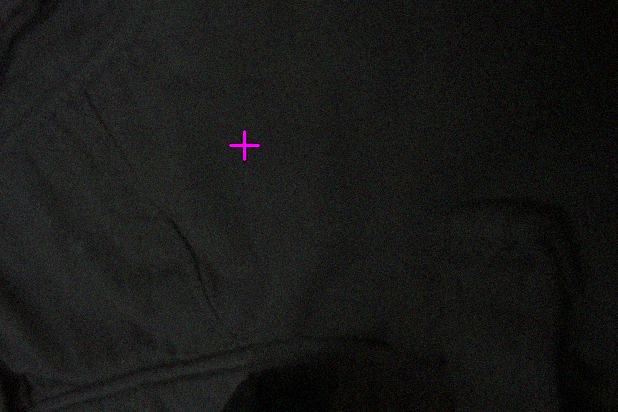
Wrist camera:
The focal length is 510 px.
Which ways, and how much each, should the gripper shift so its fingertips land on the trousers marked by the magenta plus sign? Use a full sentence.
Using the gripper's own axes, the move from the fingertips to the trousers marked by the magenta plus sign is 0.005 m to the left, 0.044 m up and 0.021 m forward.
